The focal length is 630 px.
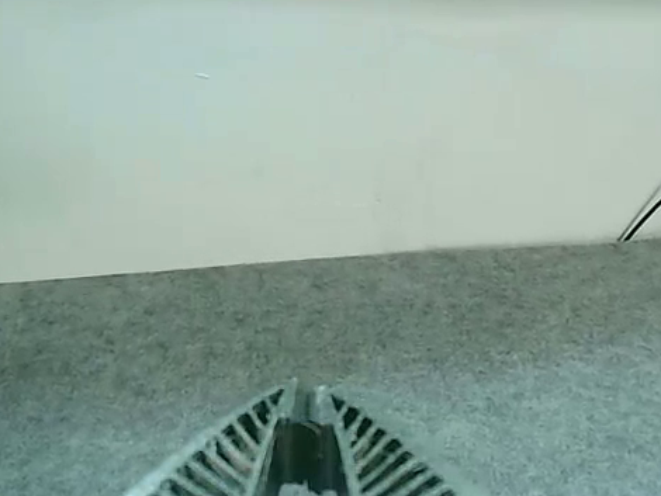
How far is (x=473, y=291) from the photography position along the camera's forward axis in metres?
0.444

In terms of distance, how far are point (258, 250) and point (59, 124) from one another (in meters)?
0.147

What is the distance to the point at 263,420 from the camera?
119 mm

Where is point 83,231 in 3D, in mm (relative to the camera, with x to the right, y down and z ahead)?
(-150, -10, 396)

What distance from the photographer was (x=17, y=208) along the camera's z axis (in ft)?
1.235

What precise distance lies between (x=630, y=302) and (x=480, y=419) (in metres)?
0.157

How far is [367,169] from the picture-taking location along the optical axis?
0.395 meters

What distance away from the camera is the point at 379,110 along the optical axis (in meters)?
0.363

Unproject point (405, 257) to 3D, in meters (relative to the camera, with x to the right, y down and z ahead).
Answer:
(0.055, 0.007, 0.458)

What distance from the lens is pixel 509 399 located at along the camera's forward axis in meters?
0.391

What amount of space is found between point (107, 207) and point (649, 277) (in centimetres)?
38.2

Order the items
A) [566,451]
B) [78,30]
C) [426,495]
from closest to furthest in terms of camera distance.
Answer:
[426,495] → [78,30] → [566,451]

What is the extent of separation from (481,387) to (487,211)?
123 mm

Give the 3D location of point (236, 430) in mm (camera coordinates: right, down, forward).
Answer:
(-16, 32, 112)

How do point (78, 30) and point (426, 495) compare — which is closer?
point (426, 495)

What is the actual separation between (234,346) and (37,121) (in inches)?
6.59

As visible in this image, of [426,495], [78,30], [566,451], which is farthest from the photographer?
[566,451]

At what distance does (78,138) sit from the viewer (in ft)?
1.140

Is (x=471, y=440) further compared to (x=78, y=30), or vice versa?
(x=471, y=440)

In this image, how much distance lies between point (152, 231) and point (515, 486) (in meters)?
0.267

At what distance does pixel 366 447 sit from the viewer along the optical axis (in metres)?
0.106

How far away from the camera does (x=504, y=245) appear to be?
1.542ft
